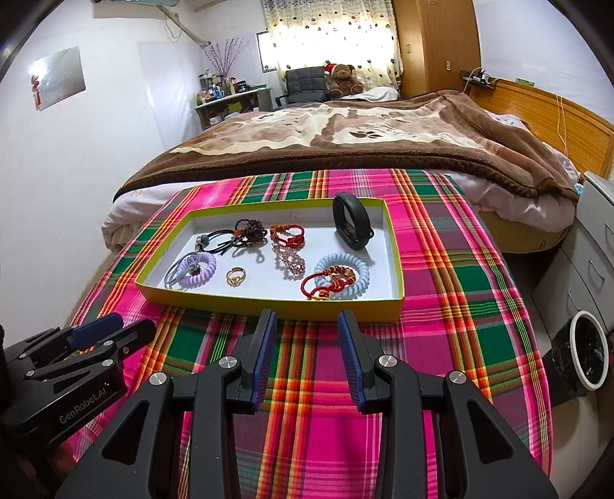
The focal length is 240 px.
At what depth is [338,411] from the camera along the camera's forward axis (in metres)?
0.140

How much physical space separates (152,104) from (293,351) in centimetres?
217.7

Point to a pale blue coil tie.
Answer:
(363, 276)

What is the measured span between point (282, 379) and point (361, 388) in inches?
4.52

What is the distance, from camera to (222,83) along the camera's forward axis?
2.008 meters

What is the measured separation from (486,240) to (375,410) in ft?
0.911

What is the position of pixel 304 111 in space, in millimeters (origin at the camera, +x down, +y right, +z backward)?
(-939, -3, -1316)

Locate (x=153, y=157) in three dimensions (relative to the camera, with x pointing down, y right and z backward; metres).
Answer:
(-0.806, -1.225, -1.493)

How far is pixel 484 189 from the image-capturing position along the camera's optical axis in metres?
0.452

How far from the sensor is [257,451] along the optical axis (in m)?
0.122

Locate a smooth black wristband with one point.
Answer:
(351, 220)

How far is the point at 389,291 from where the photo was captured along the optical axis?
0.209 metres

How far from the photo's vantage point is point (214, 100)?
1.983m

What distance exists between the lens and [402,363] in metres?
0.072

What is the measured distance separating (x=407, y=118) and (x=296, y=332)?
1.312 metres

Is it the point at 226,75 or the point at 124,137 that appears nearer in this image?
the point at 124,137

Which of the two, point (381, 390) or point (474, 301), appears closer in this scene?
point (381, 390)

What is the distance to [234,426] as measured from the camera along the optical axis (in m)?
0.137

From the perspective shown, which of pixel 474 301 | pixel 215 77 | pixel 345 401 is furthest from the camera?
pixel 215 77
